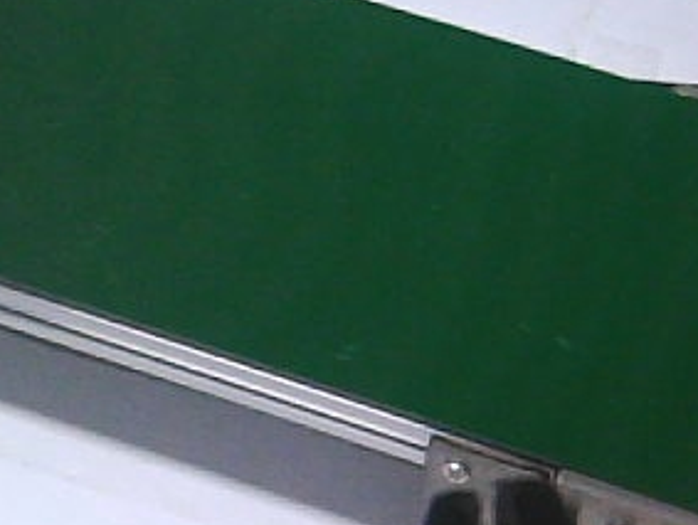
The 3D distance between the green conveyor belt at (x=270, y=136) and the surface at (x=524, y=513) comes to 0.28 m.
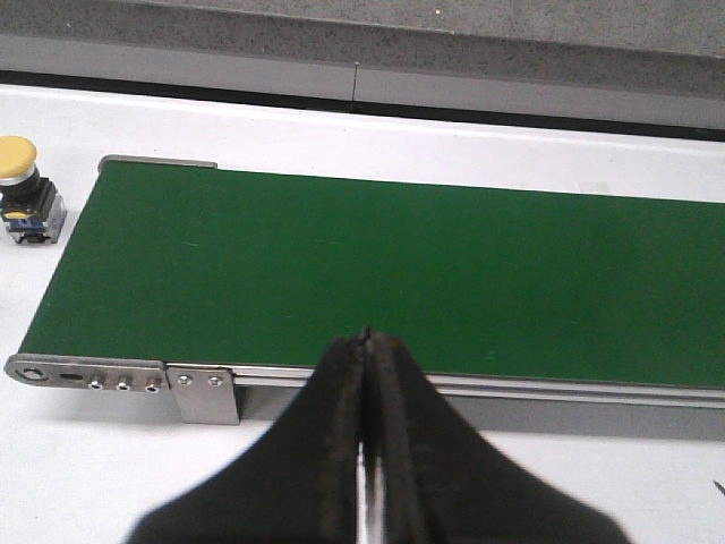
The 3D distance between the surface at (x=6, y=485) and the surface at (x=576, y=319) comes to 0.34 m.
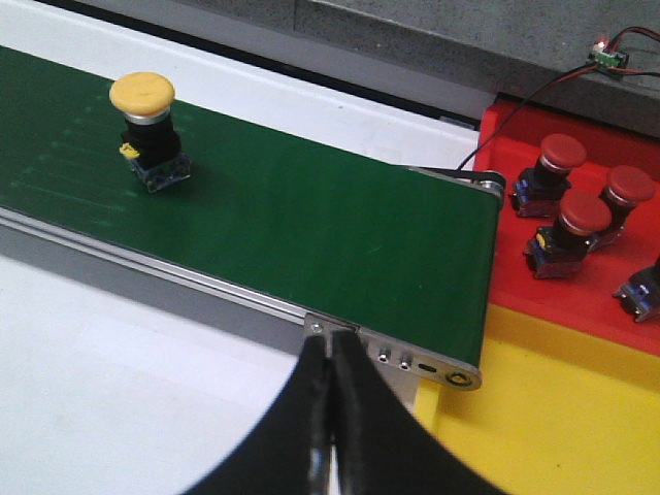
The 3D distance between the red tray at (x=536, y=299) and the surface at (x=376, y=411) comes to 0.38 m.
